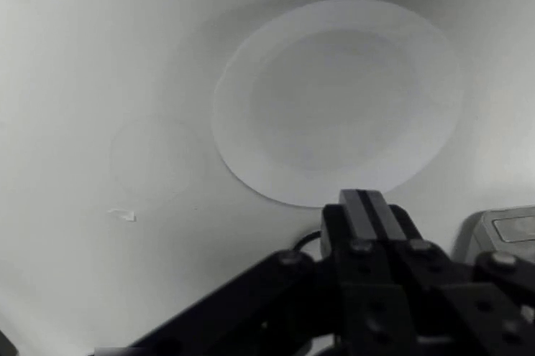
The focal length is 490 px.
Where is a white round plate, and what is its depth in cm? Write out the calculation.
Pixel: (340, 90)
Endpoints: (212, 129), (459, 71)
Apparent size = √((459 - 212)² + (129 - 71)²) = 254 px
True size ≈ 19.1 cm
Distance from the camera = focal length × true size / apparent size = 490 × 19.1 / 254 = 36.8 cm
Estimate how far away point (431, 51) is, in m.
0.355
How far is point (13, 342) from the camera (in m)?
0.583
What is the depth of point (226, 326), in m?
0.097
